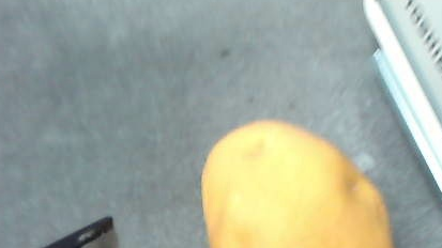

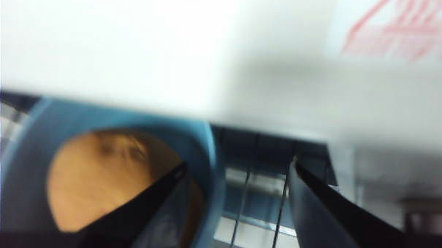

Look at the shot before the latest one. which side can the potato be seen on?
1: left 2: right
2
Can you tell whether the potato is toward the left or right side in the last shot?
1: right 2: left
2
